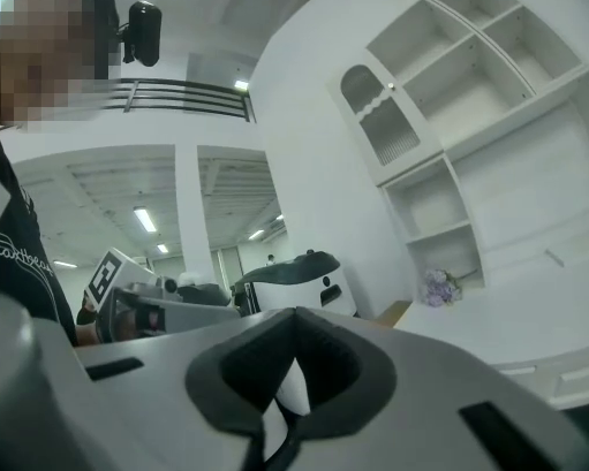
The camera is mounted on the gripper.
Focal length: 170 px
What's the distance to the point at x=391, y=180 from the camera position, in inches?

Approx. 24.8 in

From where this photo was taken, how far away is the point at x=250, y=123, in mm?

Approx. 1901 mm

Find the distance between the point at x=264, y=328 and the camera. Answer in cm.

Approx. 8.6 cm

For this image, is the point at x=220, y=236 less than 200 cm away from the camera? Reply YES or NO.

NO

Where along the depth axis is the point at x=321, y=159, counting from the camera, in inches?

Approx. 49.6 in

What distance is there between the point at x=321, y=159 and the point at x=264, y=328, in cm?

Approx. 135.2 cm

